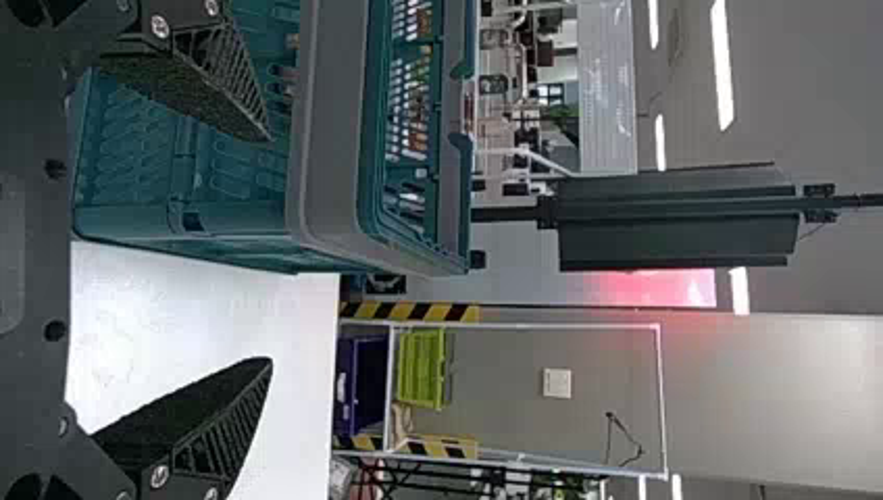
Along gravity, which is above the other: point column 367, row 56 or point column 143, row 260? Point column 367, row 56.
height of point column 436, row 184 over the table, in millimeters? ~206 mm.
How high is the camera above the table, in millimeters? ~343 mm.
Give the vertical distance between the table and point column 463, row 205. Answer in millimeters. ~241 mm.
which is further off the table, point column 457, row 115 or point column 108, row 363 Point column 457, row 115.
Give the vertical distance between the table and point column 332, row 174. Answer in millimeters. ~217 mm.
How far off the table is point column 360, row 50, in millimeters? ~230 mm.
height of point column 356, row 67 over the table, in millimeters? ~228 mm.
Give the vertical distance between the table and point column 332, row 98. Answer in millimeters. ~213 mm.
